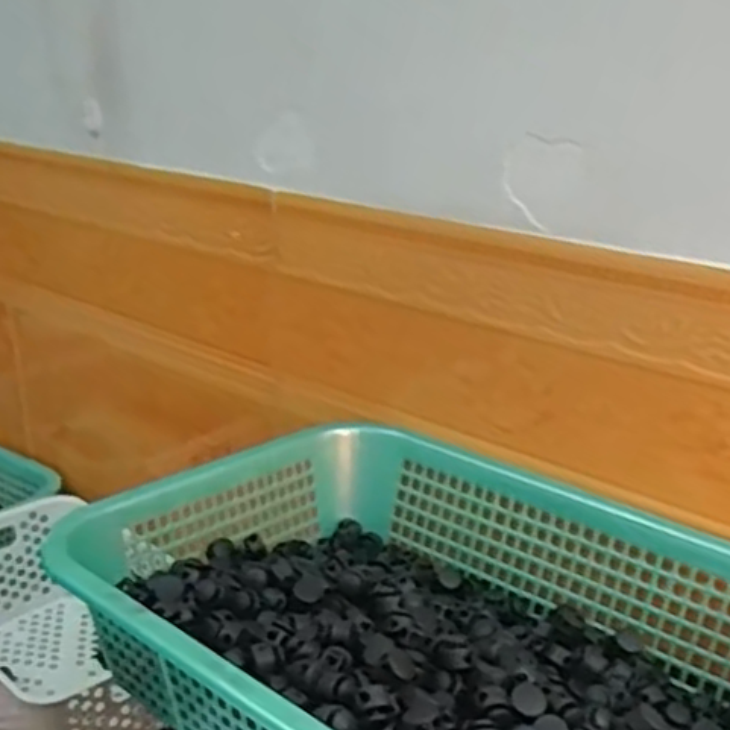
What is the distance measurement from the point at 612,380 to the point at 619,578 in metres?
0.13

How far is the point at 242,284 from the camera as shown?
0.82 metres

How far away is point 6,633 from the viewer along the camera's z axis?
967mm

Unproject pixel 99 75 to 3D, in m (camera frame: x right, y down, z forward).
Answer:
(-0.237, -0.256, 0.869)

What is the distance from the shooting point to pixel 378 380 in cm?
74.7

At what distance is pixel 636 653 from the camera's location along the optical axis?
0.57 meters

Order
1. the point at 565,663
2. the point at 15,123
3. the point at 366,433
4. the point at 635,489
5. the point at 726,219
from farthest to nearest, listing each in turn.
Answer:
the point at 15,123
the point at 726,219
the point at 366,433
the point at 635,489
the point at 565,663

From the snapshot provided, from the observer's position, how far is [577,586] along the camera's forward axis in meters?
0.63

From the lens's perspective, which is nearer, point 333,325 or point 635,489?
point 635,489

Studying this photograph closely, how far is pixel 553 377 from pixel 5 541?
2.135 ft

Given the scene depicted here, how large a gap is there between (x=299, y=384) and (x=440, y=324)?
0.17 m

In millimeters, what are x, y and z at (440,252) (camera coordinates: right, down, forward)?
(52, -76, 667)

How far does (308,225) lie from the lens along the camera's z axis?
2.509 ft

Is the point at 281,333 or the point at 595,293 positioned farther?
the point at 281,333

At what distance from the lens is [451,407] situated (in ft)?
2.31

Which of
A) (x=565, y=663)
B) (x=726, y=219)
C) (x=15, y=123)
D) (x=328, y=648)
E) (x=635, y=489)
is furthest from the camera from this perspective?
(x=15, y=123)

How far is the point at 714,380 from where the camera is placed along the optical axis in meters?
0.56

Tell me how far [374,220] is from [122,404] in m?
0.77

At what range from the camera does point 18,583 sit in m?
1.01

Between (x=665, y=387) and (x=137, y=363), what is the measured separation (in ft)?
3.08

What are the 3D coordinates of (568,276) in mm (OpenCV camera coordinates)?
(124, -52, 595)

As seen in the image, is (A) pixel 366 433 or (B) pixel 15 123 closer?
(A) pixel 366 433

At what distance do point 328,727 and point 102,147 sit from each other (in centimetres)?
65.4
